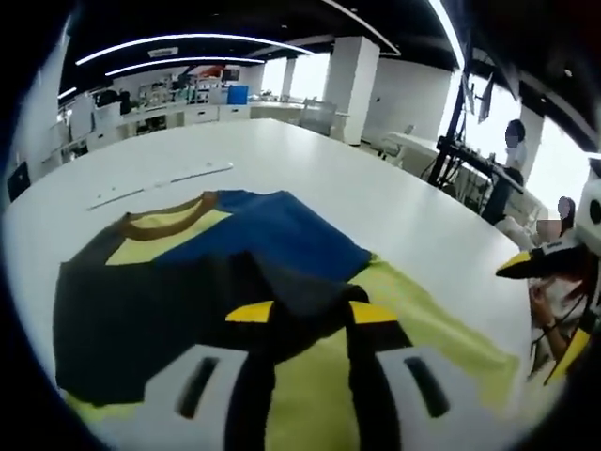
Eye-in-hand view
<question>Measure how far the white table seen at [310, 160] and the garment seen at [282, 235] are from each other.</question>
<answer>0.277 metres</answer>
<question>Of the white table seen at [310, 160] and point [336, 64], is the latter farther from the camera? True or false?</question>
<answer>True</answer>
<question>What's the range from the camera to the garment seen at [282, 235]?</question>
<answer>0.200 metres</answer>
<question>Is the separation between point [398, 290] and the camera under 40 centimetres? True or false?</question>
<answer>True</answer>
